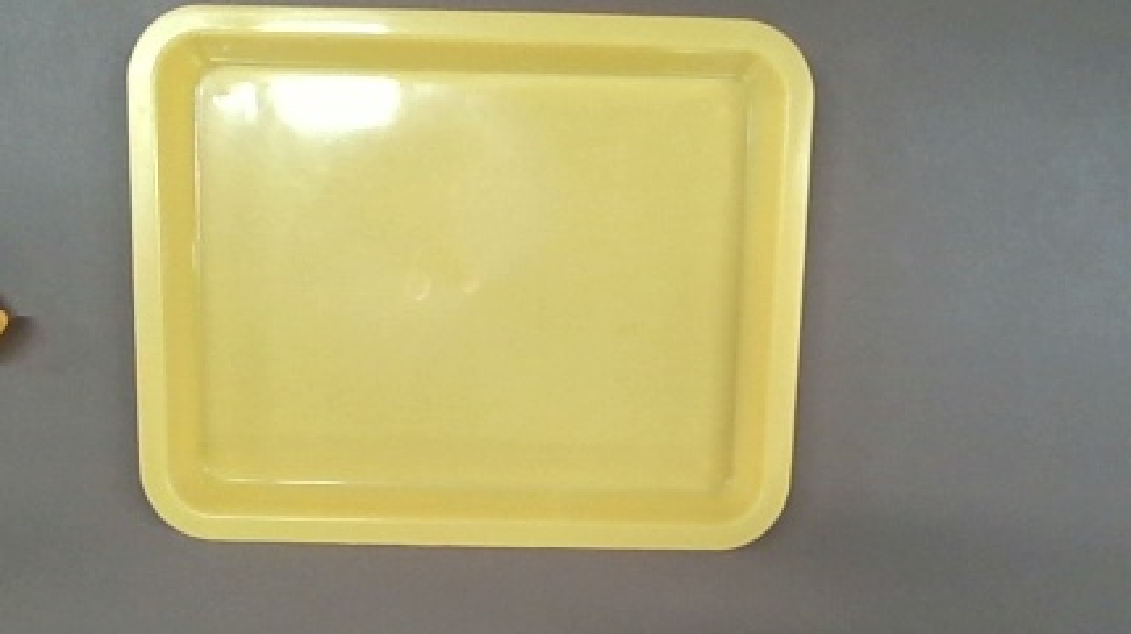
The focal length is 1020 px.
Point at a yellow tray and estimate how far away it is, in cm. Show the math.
Location: (474, 269)
Edge pixels: (133, 271), (803, 286)
Span in the image = √((803 - 133)² + (286 - 271)²) = 670 px
Actual span ≈ 33.5 cm
Depth = focal length · actual span / span in the image = 1020 · 33.5 / 670 = 51.0 cm
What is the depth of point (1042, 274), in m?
0.536
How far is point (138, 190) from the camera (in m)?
0.500
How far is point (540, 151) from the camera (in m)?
0.524
